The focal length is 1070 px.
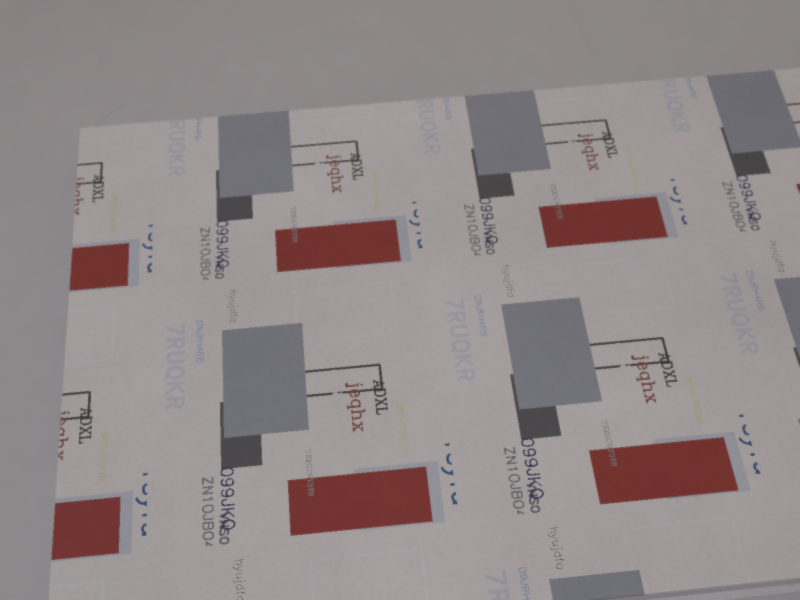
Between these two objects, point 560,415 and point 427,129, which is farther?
point 427,129

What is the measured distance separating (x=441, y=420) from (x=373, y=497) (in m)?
0.020

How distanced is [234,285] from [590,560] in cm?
9.0

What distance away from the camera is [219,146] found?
0.242 metres

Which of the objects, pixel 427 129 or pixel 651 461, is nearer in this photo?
pixel 651 461

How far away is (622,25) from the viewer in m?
0.276

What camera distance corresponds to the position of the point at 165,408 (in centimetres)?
20.8

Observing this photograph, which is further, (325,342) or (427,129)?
(427,129)

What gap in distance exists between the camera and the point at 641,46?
0.272 m

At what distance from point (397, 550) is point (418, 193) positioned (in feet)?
0.263

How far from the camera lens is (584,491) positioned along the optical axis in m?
0.199

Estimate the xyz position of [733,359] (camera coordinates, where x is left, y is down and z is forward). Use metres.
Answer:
(-0.066, 0.012, 0.213)

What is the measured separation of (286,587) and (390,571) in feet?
0.061

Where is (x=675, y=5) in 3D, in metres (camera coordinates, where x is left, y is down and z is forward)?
(-0.072, -0.077, 0.279)

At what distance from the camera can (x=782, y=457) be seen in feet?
0.663

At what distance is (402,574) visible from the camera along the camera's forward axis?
0.191 metres

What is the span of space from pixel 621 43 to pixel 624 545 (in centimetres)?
13.6

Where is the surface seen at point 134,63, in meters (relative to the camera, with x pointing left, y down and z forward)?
(0.067, -0.060, 0.270)

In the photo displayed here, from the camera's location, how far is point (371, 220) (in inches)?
9.10

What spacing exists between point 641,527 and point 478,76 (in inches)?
4.86

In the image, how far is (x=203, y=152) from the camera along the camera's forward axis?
9.49 inches
